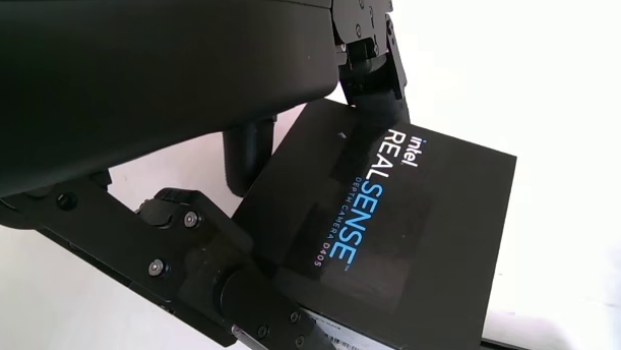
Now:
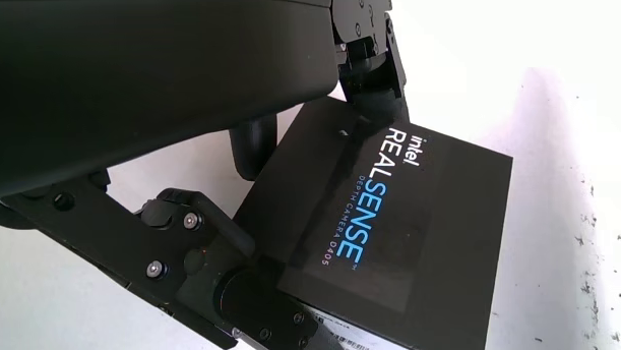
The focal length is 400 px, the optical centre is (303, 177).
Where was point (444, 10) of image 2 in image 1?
[549, 146]
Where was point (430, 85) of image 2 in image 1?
[555, 236]
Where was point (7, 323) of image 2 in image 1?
out of view
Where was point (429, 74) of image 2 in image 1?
[551, 223]
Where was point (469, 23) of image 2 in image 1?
[580, 157]
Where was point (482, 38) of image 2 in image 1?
[599, 171]
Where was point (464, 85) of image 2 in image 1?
[593, 230]
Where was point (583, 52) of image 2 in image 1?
out of view
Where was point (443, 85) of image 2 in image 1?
[569, 234]
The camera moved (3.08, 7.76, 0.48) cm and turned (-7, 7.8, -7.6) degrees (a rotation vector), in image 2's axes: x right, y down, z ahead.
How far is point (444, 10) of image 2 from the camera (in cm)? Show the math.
In image 1: (549, 146)
Lens distortion: small
With the camera's turn undone = (549, 146) rotated by (7, -7.8, 7.6) degrees = (487, 128)
Disparity in y = 128 - 10 = 118 px
Pixels from centre = 128 - 177 = -49 px
Depth = (focal length · move down - pixels from centre · move ahead) / disparity = (400 · 7.76 - (-49) · 0.48) / 118 = (3104 - (-23.52)) / 118 = 3127.52 / 118 = 26.5 cm
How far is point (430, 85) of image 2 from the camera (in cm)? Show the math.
In image 1: (555, 236)
Lens distortion: small
With the camera's turn undone = (555, 236) rotated by (7, -7.8, 7.6) degrees = (476, 211)
Disparity in y = 211 - 85 = 126 px
Pixels from centre = 211 - 177 = 34 px
Depth = (focal length · move down - pixels from centre · move ahead) / disparity = (400 · 7.76 - 34 · 0.48) / 126 = (3104 - 16.32) / 126 = 3087.68 / 126 = 24.5 cm
